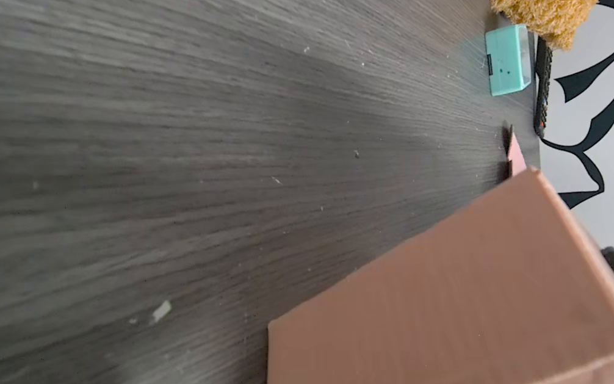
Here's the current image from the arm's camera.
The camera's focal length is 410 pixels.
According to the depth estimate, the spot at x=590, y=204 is 676 mm from the camera.
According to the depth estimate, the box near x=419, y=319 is 112 mm from the camera.
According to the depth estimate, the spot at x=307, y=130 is 175 mm from the camera.
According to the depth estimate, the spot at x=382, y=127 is 229 mm from the camera.
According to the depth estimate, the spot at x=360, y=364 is 118 mm from the camera.
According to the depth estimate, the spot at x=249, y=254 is 144 mm from the camera.
